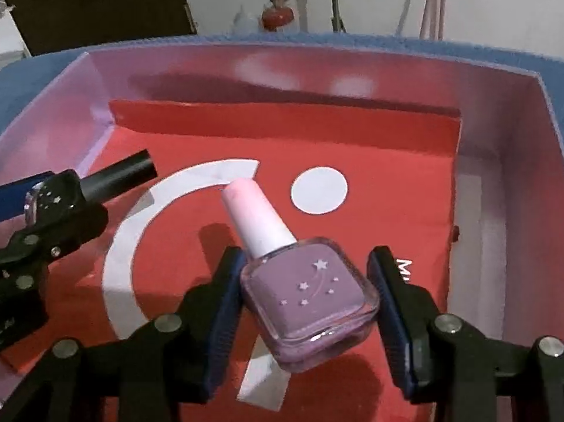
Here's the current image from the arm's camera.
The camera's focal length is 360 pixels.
gripper aperture needed for the lilac nail polish bottle?
Answer: roughly 33 mm
Estimate the distance from the camera to the lilac nail polish bottle.
Answer: roughly 97 mm
